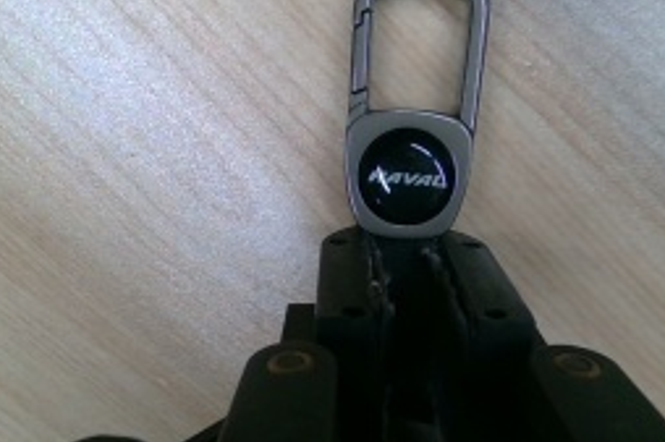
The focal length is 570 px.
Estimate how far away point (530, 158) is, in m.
0.099
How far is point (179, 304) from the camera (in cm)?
11.2
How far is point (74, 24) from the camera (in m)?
0.097
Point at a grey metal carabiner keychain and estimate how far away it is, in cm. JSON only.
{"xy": [409, 145], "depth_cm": 7.7}
